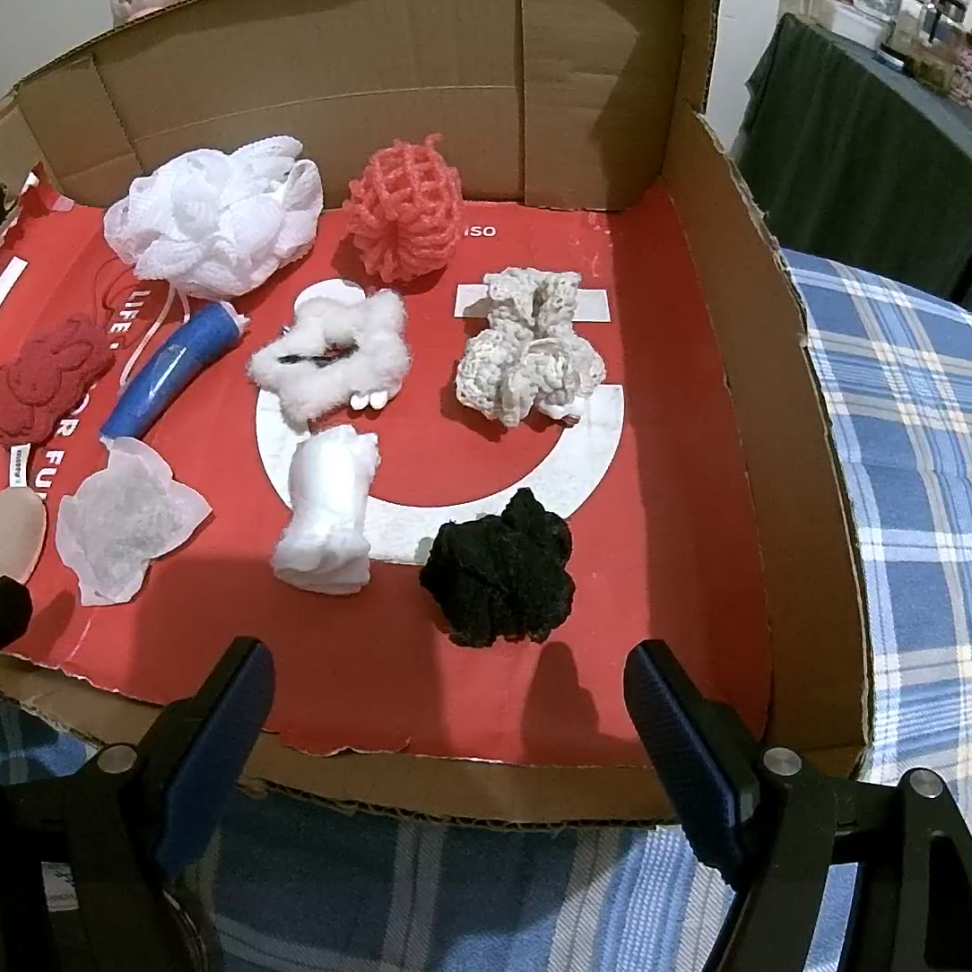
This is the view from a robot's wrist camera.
How broad is the black pompom? Write numbers in words.
Answer: Thirty-eight millimetres
How much distance separates the camera from the blue tube at (213,331)? Write numbers in words.
Answer: Two hundred four millimetres
Distance between the black pompom at (497,577) and the white cotton wad at (213,221) please
Write numbers in words.
Answer: One hundred eighty millimetres
What's the as-the-crow-flies distance from the cardboard box at (562,72) to the red fuzzy ball at (407,205)? Write numbers in words.
Answer: One hundred one millimetres
